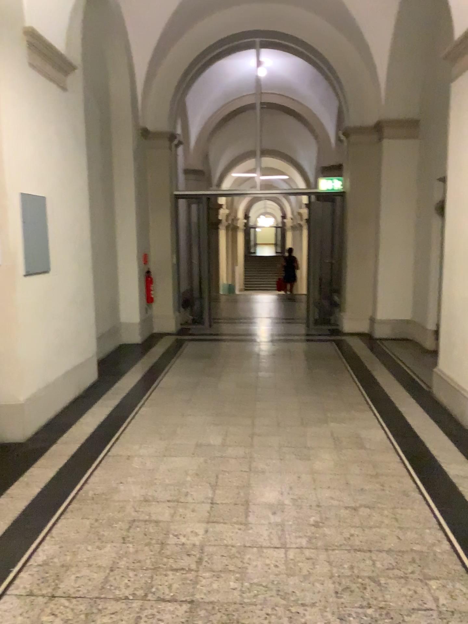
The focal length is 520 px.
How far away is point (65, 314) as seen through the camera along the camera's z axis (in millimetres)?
4664

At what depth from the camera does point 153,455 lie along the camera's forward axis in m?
3.55

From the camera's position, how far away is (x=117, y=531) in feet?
8.70

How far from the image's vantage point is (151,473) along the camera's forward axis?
330 cm

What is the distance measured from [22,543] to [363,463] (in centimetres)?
208

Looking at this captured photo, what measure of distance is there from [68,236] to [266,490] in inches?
115

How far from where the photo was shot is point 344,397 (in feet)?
15.6

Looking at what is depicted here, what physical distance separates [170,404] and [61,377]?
0.99 metres

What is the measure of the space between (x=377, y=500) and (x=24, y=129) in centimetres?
347

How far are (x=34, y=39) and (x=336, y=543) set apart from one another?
13.3 feet

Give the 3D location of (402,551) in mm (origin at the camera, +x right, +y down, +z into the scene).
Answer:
(811, 1177, 2477)

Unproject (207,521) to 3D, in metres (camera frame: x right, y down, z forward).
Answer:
(-0.14, 1.15, 2.74)

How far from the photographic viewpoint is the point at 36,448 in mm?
3682

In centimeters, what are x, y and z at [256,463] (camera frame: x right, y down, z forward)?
(15, 105, 344)

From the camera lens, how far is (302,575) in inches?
90.8

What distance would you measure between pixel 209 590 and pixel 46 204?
10.4 feet

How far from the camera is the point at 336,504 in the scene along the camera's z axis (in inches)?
114

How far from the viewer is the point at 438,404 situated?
4469mm
